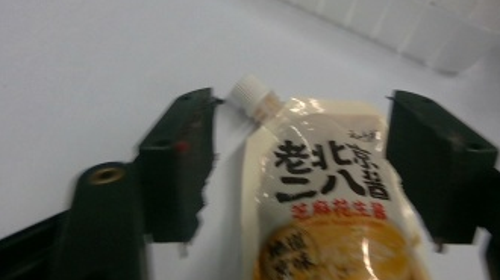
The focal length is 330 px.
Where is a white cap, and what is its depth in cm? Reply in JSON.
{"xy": [252, 94], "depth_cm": 18.0}
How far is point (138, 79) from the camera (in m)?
0.199
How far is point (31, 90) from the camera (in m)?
0.178
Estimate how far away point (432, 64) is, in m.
0.270
